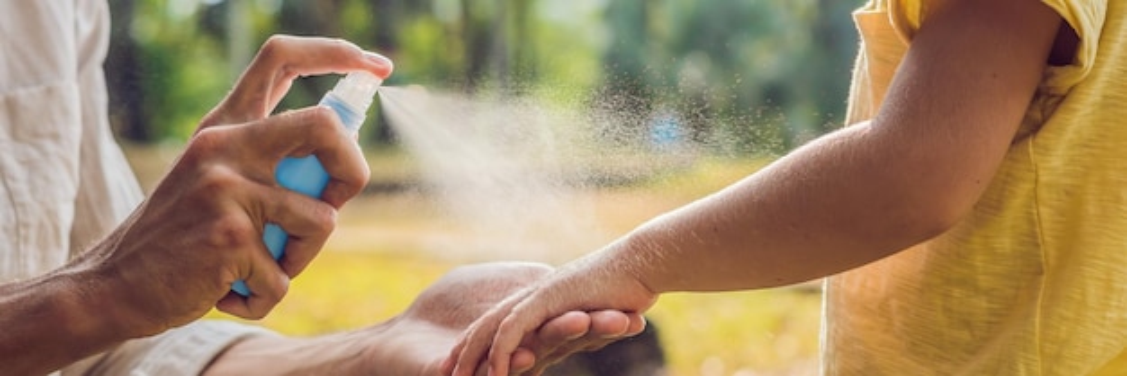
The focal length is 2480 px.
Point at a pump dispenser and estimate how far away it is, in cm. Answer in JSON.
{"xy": [310, 166], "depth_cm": 116.0}
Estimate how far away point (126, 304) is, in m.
1.205
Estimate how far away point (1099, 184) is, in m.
1.129
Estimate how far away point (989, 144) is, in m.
1.081
